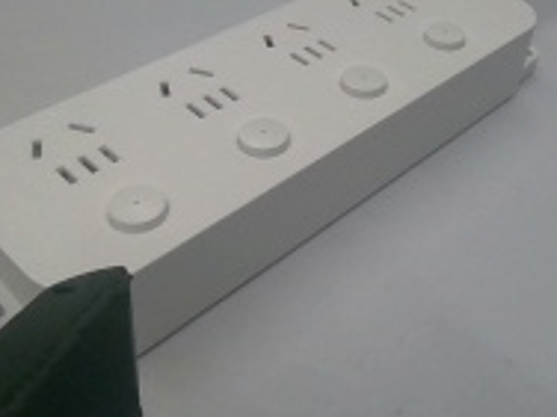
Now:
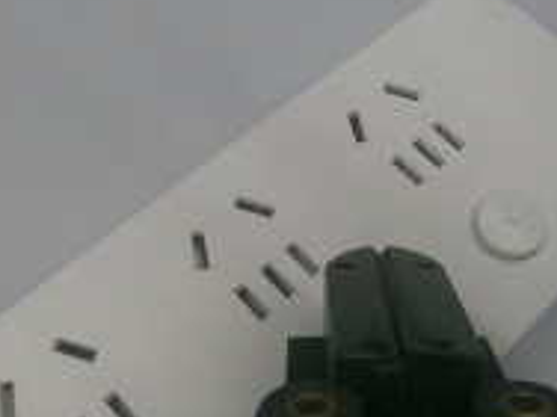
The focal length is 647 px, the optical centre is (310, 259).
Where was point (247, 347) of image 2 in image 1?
[298, 74]
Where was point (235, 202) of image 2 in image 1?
[287, 25]
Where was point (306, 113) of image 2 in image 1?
out of view
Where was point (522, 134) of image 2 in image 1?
[450, 5]
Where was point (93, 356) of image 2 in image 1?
[211, 75]
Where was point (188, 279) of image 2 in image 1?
[262, 51]
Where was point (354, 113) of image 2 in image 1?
out of view
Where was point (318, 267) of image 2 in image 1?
[336, 48]
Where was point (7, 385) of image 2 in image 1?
[164, 85]
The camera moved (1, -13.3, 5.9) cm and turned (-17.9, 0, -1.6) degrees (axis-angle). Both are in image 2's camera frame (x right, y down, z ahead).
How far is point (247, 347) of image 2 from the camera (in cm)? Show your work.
Same point in image 1: (298, 74)
Lens distortion: small
With the camera's turn undone = (298, 74) rotated by (17.9, 0, 1.6) degrees = (305, -175)
Parallax in y = -175 - 347 = -522 px
Pixels from centre = -175 - 259 = -434 px
Depth = (focal length * move down - pixels from centre * move ahead) / parallax = (647 * (-13.3) - (-434) * 5.9) / (-522) = (-8605.1 - (-2560.6)) / (-522) = -6044.5 / (-522) = 11.6 cm
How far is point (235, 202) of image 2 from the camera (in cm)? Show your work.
Same point in image 1: (287, 25)
Lens distortion: small
With the camera's turn undone = (287, 25) rotated by (17.9, 0, 1.6) degrees = (294, -243)
Parallax in y = -243 - 202 = -445 px
Pixels from centre = -243 - 259 = -502 px
Depth = (focal length * move down - pixels from centre * move ahead) / parallax = (647 * (-13.3) - (-502) * 5.9) / (-445) = (-8605.1 - (-2961.8)) / (-445) = -5643.3 / (-445) = 12.7 cm
